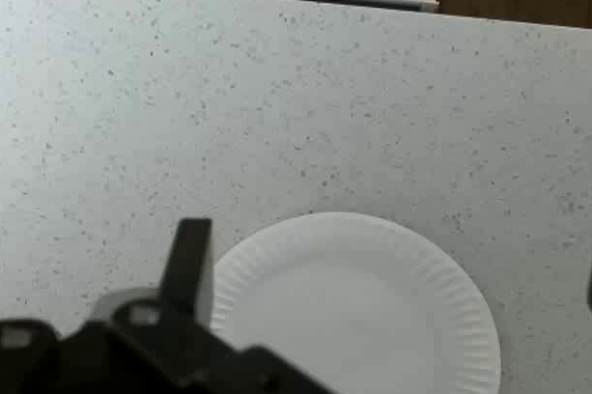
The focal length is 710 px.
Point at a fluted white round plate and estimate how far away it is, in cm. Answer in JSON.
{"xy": [343, 292], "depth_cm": 49.9}
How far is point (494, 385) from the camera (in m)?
0.499
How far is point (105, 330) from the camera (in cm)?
11.5
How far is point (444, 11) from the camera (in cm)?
132.1
